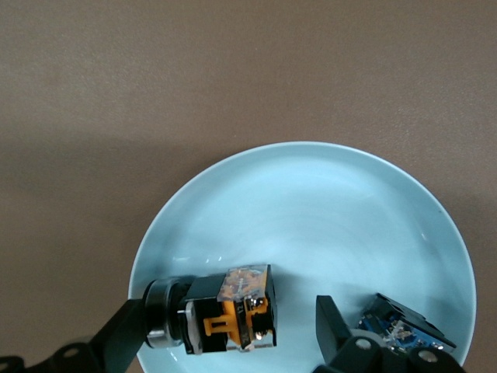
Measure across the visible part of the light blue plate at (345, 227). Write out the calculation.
True size ≈ 17.2 cm
Opposite edges: (136, 257), (468, 257)
Apparent size = 468 - 136 = 332 px
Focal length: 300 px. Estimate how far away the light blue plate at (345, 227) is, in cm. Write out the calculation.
Distance = focal length * true size / apparent size = 300 * 17.2 / 332 = 15.5 cm
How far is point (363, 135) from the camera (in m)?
0.17
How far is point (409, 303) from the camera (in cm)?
17.6
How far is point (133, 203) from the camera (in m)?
0.17
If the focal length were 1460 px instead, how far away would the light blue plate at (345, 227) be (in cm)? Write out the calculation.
Distance = focal length * true size / apparent size = 1460 * 17.2 / 332 = 75.6 cm
